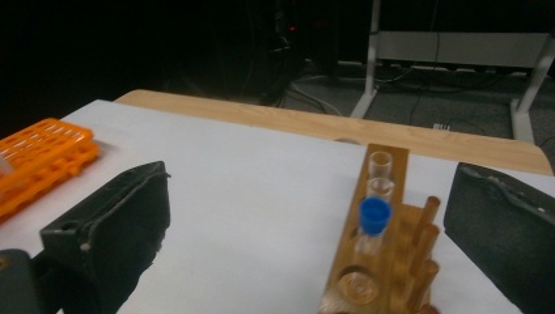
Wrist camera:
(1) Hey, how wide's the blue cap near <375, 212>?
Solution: 0.6 inches.
